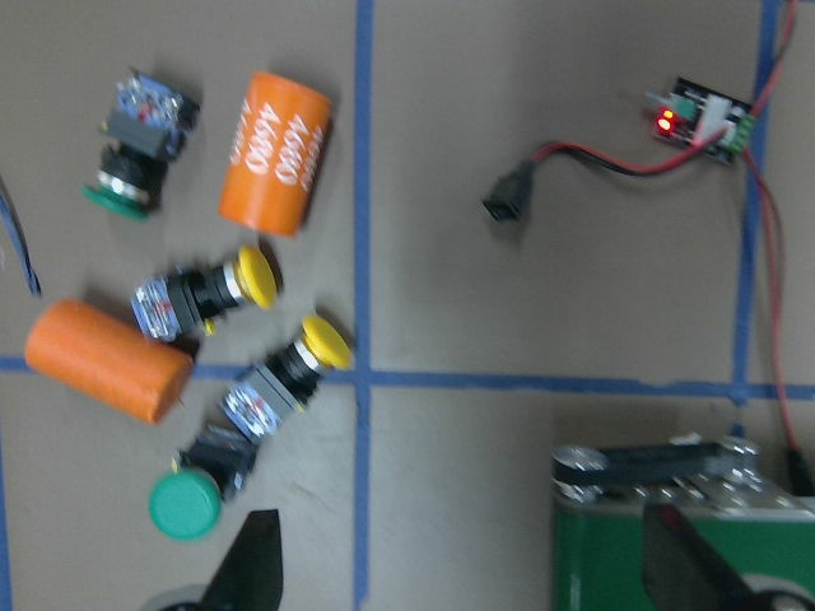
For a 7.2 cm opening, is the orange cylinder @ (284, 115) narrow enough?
Yep
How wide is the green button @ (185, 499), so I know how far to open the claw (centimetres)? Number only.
3.6
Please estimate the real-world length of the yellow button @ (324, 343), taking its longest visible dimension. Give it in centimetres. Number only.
3.8
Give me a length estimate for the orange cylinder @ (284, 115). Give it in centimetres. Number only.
7.9
